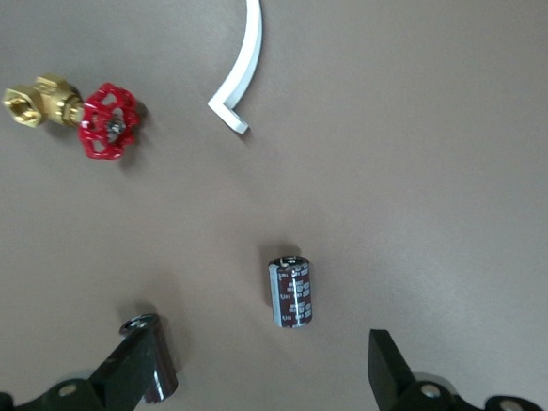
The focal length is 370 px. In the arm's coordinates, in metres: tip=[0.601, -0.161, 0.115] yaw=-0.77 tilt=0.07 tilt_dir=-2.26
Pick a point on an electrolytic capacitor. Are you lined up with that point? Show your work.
Electrolytic capacitor: pixel (288, 272)
Where the gripper would land: (269, 275)
Gap right in the image ≈ 0.013 m
Gap up in the image ≈ 0.004 m
Image right, in the arm's axes = (cos(yaw), sin(yaw)) = (cos(-0.77), sin(-0.77)) = (0.718, -0.696)
Image up, in the arm's axes = (-sin(yaw), cos(yaw)) = (0.696, 0.718)
Move = gap right × image right + gap up × image up = 0.013 × (0.718, -0.696) + 0.004 × (0.696, 0.718) = (0.012, -0.006) m
Target = tip + move = (0.601, -0.161) + (0.012, -0.006) = (0.613, -0.167) m
Distance to move = √(0.012² + (-0.006)²) = 0.013 m
Lined up (within 0.02 m)? 0.013 < 0.02, so yes
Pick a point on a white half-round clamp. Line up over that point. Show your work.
White half-round clamp: pixel (236, 84)
Where the gripper would land: (269, 275)
Gap right in the image ≈ -0.019 m
Gap up in the image ≈ 0.133 m
Image right, in the arm's axes = (cos(yaw), sin(yaw)) = (cos(-0.77), sin(-0.77)) = (0.718, -0.696)
Image up, in the arm's axes = (-sin(yaw), cos(yaw)) = (0.696, 0.718)
Move = gap right × image right + gap up × image up = -0.019 × (0.718, -0.696) + 0.133 × (0.696, 0.718) = (0.079, 0.109) m
Target = tip + move = (0.601, -0.161) + (0.079, 0.109) = (0.680, -0.052) m
Distance to move = √(0.079² + 0.109²) = 0.135 m
Lined up already (within 0.02 m)? 0.135 ≥ 0.02, so no
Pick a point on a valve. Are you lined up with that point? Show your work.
Valve: pixel (106, 118)
Where the gripper would land: (269, 275)
Gap right in the image ≈ -0.099 m
Gap up in the image ≈ 0.111 m
Image right, in the arm's axes = (cos(yaw), sin(yaw)) = (cos(-0.77), sin(-0.77)) = (0.718, -0.696)
Image up, in the arm's axes = (-sin(yaw), cos(yaw)) = (0.696, 0.718)
Move = gap right × image right + gap up × image up = -0.099 × (0.718, -0.696) + 0.111 × (0.696, 0.718) = (0.006, 0.149) m
Target = tip + move = (0.601, -0.161) + (0.006, 0.149) = (0.607, -0.012) m
Distance to move = √(0.006² + 0.149²) = 0.149 m
Lined up (within 0.02 m)? 0.149 ≥ 0.02, so no
